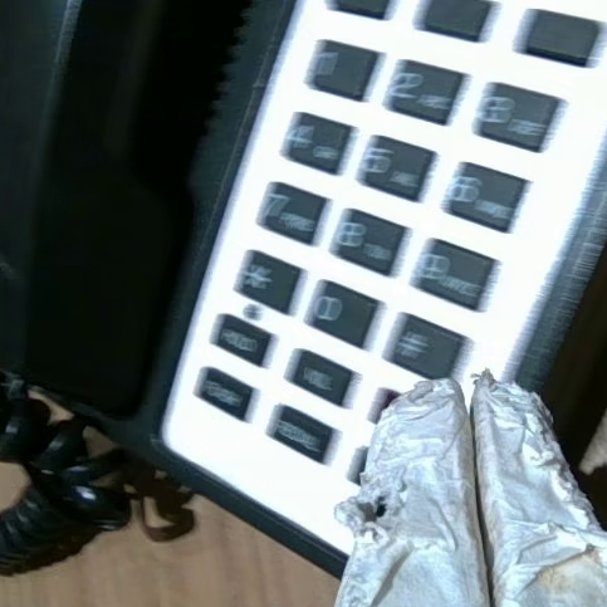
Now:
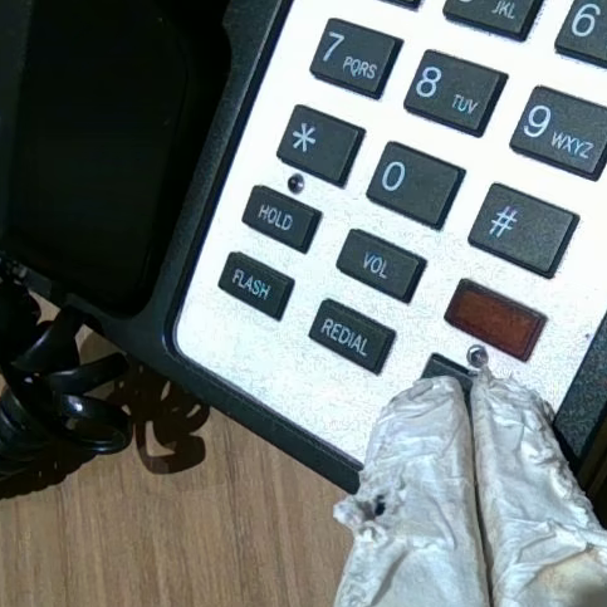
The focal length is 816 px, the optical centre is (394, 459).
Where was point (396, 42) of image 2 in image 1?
[323, 200]
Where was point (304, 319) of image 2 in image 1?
[265, 421]
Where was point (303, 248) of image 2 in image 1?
[261, 363]
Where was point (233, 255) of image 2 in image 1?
[206, 369]
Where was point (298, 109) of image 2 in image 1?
[250, 253]
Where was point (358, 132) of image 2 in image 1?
[298, 272]
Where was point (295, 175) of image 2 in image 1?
[251, 305]
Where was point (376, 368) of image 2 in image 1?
[323, 460]
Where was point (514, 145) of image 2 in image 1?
[419, 282]
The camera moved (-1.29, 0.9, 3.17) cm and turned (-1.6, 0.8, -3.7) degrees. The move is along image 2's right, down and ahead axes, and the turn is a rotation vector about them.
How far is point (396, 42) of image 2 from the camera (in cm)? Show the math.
In image 1: (323, 200)
Lens distortion: small
Corrected for the turn = (323, 200) rotated by (1.6, -0.8, 3.7) degrees = (329, 170)
Shift in y = 170 - 42 = 128 px
Pixels from centre = 170 - 459 = -289 px
Depth = (focal length * move down - pixels from centre * move ahead) / shift = (816 * 0.9 - (-289) * 3.17) / 128 = (734.4 - (-916.13)) / 128 = 1650.53 / 128 = 12.9 cm
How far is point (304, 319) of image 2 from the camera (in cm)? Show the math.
In image 1: (265, 421)
Lens distortion: small
Corrected for the turn = (265, 421) rotated by (1.6, -0.8, 3.7) degrees = (257, 389)
Shift in y = 389 - 319 = 70 px
Pixels from centre = 389 - 459 = -70 px
Depth = (focal length * move down - pixels from centre * move ahead) / shift = (816 * 0.9 - (-70) * 3.17) / 70 = (734.4 - (-221.9)) / 70 = 956.3 / 70 = 13.7 cm
